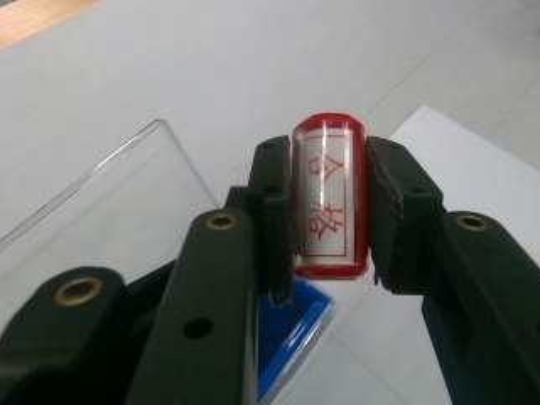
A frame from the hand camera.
### From the camera, how far is the point at column 125, row 353? No need to be exact. Answer in a sentence.
From where the picture was taken, the point at column 125, row 353 is about 7 cm away.

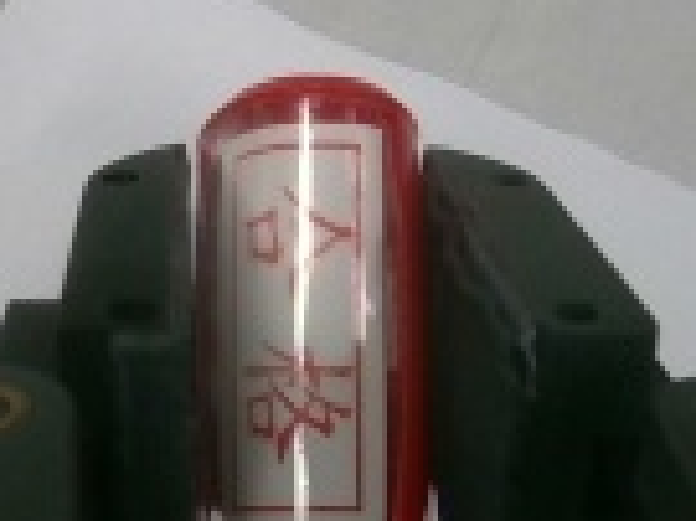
### From the camera, how far is the point at column 280, row 198? No need to be exact. Answer in a sentence.
From where the picture was taken, the point at column 280, row 198 is about 11 cm away.

